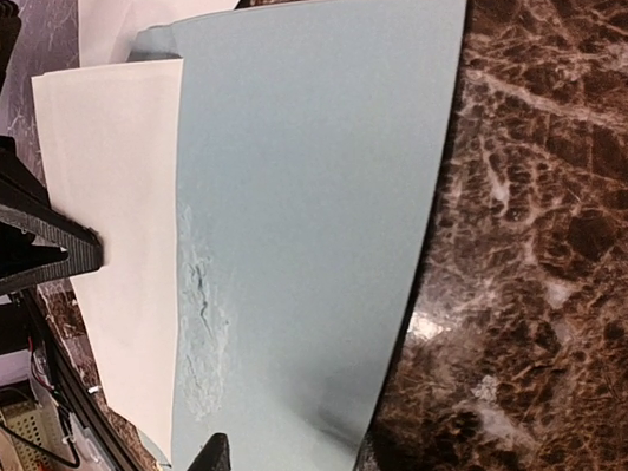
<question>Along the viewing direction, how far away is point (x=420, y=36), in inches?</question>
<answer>2.8 inches.</answer>
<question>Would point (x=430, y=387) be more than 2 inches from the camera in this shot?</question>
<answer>Yes.</answer>
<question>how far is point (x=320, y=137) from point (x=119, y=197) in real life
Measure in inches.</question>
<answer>3.8 inches.</answer>
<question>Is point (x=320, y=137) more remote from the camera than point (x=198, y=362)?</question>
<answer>No.</answer>
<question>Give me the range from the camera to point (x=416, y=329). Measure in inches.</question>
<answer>3.3 inches.</answer>
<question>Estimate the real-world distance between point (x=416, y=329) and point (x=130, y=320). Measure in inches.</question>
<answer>5.4 inches.</answer>
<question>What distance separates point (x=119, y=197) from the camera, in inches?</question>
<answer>5.8 inches.</answer>
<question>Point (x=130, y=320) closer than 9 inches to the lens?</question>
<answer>Yes.</answer>
